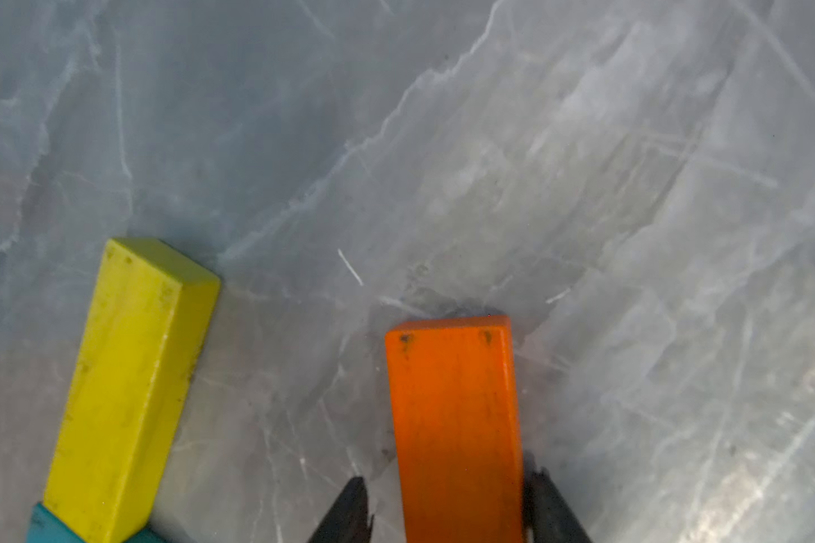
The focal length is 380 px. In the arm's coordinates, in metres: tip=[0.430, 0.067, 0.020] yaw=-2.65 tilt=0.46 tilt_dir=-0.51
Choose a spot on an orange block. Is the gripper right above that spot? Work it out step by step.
Orange block: pixel (456, 450)
Spot straight below the gripper: (452, 499)
Offset right in the picture ≈ 0.003 m
Offset up in the picture ≈ 0.016 m
Picture right, in the arm's axes = (cos(yaw), sin(yaw)) = (cos(-2.65), sin(-2.65)) = (-0.882, -0.472)
Picture up, in the arm's axes = (-sin(yaw), cos(yaw)) = (0.472, -0.882)
Move = offset right × picture right + offset up × picture up = 0.003 × (-0.882, -0.472) + 0.016 × (0.472, -0.882) = (0.005, -0.016) m
Goal = tip + move = (0.430, 0.067) + (0.005, -0.016) = (0.435, 0.051) m
Length of the move = √(0.005² + (-0.016)²) = 0.017 m
Lined up (within 0.02 m)? 0.017 < 0.02, so yes
